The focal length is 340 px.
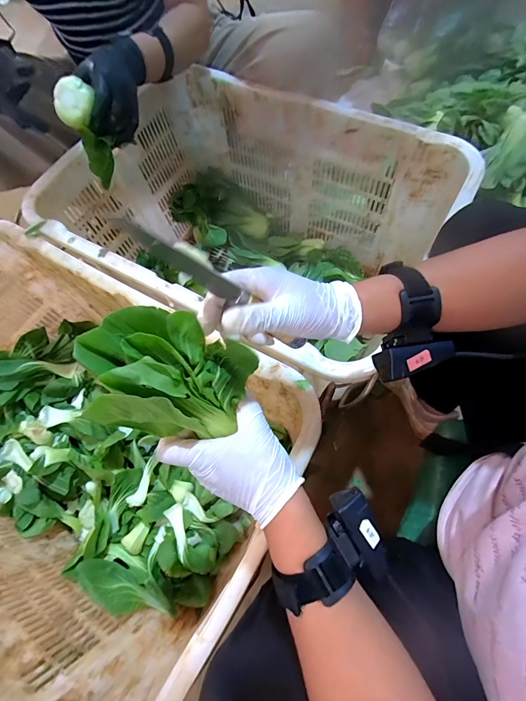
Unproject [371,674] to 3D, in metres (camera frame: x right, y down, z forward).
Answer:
(0.075, 0.225, 0.238)

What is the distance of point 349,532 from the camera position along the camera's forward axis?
0.29 meters

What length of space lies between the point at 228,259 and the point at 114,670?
0.81m

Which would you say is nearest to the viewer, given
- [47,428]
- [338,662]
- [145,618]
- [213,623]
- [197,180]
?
[338,662]

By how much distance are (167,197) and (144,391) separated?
2.496 feet

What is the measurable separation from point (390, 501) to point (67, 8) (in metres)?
1.08

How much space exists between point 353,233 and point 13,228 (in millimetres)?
689

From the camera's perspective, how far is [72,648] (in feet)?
1.50

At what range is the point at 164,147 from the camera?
0.80 meters

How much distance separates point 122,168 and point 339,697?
2.799 feet

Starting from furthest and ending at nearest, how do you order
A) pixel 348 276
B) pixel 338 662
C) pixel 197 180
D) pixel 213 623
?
pixel 197 180
pixel 348 276
pixel 213 623
pixel 338 662

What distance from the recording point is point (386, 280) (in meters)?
0.30

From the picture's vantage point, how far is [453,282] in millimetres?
308

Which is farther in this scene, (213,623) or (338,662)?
(213,623)

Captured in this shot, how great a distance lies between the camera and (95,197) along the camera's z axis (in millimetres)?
695

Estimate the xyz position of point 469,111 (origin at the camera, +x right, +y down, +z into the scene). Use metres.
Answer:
(0.458, -0.529, 0.759)

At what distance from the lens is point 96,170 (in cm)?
55.2

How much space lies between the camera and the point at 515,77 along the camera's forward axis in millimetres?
811

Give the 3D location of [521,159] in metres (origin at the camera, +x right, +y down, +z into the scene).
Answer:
(0.513, -0.378, 0.678)

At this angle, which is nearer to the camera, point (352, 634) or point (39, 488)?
point (352, 634)

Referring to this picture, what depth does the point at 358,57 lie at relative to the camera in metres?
1.04

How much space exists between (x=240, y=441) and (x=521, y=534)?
0.21m

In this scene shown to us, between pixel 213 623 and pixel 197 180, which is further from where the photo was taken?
pixel 197 180
